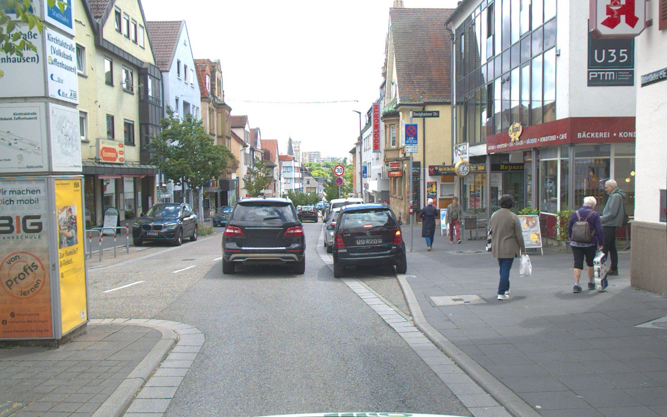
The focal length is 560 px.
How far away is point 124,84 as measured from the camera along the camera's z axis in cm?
3015

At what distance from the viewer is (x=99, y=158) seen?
2471 centimetres

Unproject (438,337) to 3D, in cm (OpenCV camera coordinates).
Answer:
(118, 151, 668)

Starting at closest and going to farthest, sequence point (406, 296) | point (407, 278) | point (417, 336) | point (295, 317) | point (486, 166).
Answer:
1. point (417, 336)
2. point (295, 317)
3. point (406, 296)
4. point (407, 278)
5. point (486, 166)

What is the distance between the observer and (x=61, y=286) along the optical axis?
599 centimetres

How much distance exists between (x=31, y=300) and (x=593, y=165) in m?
17.6

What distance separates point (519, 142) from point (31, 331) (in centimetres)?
1741

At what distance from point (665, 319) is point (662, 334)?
2.69ft

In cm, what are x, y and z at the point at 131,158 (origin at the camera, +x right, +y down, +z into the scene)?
(-1157, -248, 3131)

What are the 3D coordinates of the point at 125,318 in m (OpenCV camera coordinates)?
(-2.90, 1.46, 7.61)

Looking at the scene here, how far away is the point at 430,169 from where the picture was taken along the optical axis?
35.6 metres

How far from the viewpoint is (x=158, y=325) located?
6.97 metres

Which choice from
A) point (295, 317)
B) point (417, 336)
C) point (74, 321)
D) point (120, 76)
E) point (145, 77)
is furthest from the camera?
point (145, 77)

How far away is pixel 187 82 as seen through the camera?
43.4 meters

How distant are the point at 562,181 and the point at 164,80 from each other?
2940 cm

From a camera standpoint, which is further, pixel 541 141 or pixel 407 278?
pixel 541 141

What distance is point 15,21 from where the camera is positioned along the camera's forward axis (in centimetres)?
366

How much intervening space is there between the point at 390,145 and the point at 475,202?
7.17 metres

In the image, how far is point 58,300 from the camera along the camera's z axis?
5879 millimetres

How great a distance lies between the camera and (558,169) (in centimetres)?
1739

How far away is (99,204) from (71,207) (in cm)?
2236

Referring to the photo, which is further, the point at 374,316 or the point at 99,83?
the point at 99,83

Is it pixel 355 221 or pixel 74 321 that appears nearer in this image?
pixel 74 321
